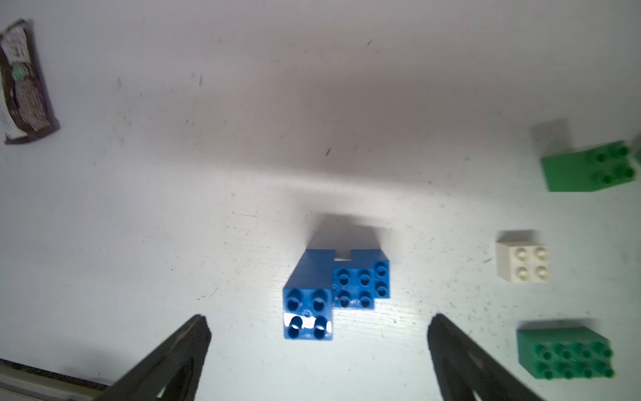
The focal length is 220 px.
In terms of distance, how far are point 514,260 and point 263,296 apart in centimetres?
24.4

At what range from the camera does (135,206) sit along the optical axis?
0.256m

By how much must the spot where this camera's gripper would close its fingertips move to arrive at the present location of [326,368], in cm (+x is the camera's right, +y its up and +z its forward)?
(0.7, -11.9, 14.5)

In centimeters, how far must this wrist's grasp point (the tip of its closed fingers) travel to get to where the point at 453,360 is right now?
4.9

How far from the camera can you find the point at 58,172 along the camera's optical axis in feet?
0.869

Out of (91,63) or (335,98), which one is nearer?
(335,98)

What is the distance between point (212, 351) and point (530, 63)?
1.402ft

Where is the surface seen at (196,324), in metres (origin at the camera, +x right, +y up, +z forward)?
(-0.048, -0.046, 0.088)

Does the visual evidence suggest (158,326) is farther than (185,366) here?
Yes

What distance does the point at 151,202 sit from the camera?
25.4 centimetres

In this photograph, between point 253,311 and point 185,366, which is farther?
point 253,311

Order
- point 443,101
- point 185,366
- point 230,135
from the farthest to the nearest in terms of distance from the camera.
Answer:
point 230,135, point 443,101, point 185,366

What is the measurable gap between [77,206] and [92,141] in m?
0.073

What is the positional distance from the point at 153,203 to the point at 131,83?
128mm

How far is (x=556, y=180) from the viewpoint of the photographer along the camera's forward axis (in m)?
0.205

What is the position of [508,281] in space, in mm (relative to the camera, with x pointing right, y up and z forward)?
(174, -71, 206)

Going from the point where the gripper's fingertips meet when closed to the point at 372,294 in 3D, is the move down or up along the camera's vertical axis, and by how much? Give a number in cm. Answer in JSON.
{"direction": "down", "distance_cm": 2.0}

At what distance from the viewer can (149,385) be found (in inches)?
2.52

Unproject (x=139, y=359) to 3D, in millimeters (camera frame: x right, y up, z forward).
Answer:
(-208, -174, 260)

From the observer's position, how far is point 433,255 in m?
0.226

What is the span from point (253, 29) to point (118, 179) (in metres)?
0.219

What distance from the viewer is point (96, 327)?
0.264m

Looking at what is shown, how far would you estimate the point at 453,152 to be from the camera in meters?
0.222

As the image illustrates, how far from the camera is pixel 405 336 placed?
231mm

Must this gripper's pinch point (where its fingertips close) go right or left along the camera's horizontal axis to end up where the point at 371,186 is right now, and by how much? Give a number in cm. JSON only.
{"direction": "right", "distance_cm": 5.3}

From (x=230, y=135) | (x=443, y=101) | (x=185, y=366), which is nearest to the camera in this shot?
(x=185, y=366)

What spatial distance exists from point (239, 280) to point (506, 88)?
0.324 m
